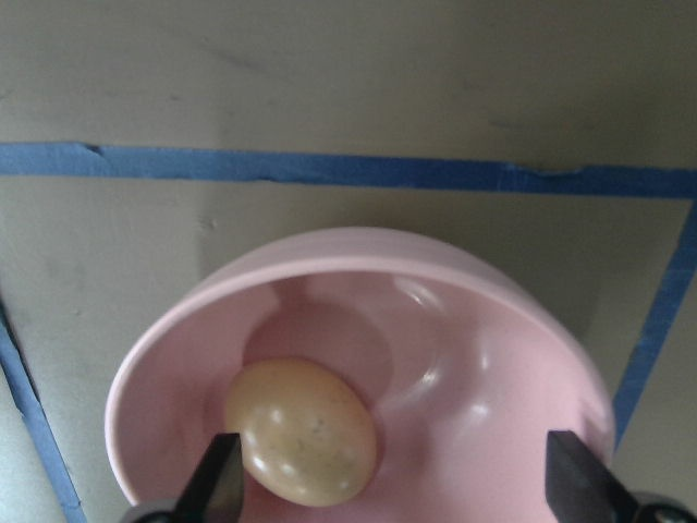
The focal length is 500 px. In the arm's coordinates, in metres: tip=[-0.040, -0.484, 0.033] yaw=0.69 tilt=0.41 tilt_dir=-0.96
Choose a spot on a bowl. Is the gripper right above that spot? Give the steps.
Bowl: at (463, 371)
Spot straight below the gripper: (388, 388)
Offset right in the image ≈ 0.025 m
Offset up in the image ≈ 0.012 m
Image right, in the arm's axes = (cos(yaw), sin(yaw)) = (cos(0.69), sin(0.69)) = (0.771, 0.637)
Image up, in the arm's axes = (-sin(yaw), cos(yaw)) = (-0.637, 0.771)
Move = offset right × image right + offset up × image up = 0.025 × (0.771, 0.637) + 0.012 × (-0.637, 0.771) = (0.012, 0.025) m
New position = tip + move = (-0.040, -0.484) + (0.012, 0.025) = (-0.028, -0.459) m
Length of the move = √(0.012² + 0.025²) = 0.028 m
Lined up (within 0.02 m)? 0.028 ≥ 0.02, so no
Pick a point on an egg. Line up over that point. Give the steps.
Egg: at (306, 429)
Spot straight below the gripper: (388, 388)
Offset right in the image ≈ -0.027 m
Offset up in the image ≈ 0.002 m
Image right, in the arm's axes = (cos(yaw), sin(yaw)) = (cos(0.69), sin(0.69)) = (0.771, 0.637)
Image up, in the arm's axes = (-sin(yaw), cos(yaw)) = (-0.637, 0.771)
Move = offset right × image right + offset up × image up = -0.027 × (0.771, 0.637) + 0.002 × (-0.637, 0.771) = (-0.022, -0.016) m
New position = tip + move = (-0.040, -0.484) + (-0.022, -0.016) = (-0.062, -0.500) m
Length of the move = √((-0.022)² + (-0.016)²) = 0.027 m
Lined up to begin with (within 0.02 m)? 0.027 ≥ 0.02, so no
